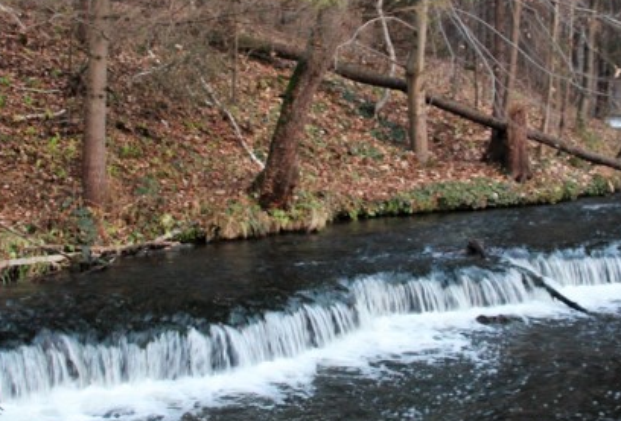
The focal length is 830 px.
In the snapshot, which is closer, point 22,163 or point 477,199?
point 22,163

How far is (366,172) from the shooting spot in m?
16.3

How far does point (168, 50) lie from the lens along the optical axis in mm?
14146

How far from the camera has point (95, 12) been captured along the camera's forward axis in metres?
11.2

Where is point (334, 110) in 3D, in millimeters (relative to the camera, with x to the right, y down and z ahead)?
(529, -2254, 18381)

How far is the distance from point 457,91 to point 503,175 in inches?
194

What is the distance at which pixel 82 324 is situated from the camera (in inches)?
348

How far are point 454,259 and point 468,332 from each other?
6.79ft

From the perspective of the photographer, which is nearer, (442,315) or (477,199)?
(442,315)

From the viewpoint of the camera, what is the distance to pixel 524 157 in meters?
17.4

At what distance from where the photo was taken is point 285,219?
13.6m

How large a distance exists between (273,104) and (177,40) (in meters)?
4.66

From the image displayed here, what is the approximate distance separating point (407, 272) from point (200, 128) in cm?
616

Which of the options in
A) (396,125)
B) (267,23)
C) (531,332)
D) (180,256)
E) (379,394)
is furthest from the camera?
(396,125)

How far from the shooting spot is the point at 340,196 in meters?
14.9

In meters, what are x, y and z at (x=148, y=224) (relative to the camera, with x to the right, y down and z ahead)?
(-2.42, 0.19, 12.41)

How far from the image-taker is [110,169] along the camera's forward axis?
516 inches

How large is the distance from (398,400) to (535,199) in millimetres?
9871

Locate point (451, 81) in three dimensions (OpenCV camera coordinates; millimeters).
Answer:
(4001, -3684, 23290)

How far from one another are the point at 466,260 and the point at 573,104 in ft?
50.6

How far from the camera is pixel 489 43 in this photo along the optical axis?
73.4 feet

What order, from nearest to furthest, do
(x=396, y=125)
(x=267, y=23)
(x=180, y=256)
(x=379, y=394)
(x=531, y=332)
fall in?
(x=379, y=394)
(x=531, y=332)
(x=180, y=256)
(x=267, y=23)
(x=396, y=125)

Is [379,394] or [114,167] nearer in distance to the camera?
[379,394]
